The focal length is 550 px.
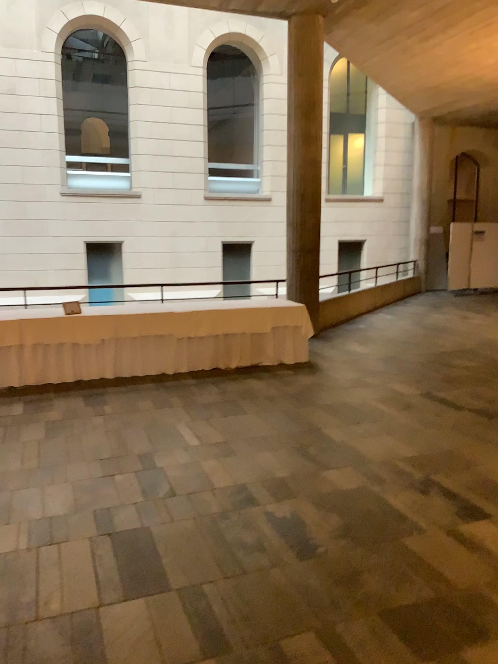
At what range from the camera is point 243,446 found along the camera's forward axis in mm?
4234

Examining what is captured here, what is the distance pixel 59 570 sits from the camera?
2627mm

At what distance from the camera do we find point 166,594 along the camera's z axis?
8.03 feet

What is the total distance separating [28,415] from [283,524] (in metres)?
2.87

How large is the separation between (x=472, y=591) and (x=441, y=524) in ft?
1.94

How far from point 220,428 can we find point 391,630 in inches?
101

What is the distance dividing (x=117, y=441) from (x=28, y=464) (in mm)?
685

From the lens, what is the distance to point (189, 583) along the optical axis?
2.52 metres

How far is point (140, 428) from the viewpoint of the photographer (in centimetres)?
463

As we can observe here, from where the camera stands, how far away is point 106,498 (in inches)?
132

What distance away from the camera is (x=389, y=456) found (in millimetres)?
4031

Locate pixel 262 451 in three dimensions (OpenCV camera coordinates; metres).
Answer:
(0.10, 0.94, 4.13)

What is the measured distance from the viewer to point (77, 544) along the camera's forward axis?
9.35 ft

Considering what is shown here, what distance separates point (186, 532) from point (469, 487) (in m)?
1.82

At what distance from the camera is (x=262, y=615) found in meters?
2.32

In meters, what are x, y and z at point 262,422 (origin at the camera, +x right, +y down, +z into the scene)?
(0.12, 0.85, 4.78)

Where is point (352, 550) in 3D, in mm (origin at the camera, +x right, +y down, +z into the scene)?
(530, 1140, 2803)
